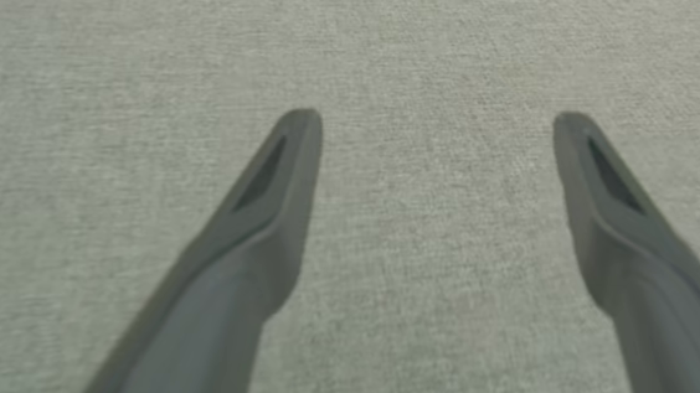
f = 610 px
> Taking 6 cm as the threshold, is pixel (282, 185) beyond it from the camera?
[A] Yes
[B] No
A
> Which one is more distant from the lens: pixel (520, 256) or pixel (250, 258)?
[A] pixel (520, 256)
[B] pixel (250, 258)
A
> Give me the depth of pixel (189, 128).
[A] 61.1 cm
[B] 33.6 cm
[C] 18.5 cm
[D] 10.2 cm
C
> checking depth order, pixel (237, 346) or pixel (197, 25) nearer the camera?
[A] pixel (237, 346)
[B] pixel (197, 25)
A
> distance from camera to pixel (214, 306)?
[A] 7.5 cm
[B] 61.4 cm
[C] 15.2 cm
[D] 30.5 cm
A
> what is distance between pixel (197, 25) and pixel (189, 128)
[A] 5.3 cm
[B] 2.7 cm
A
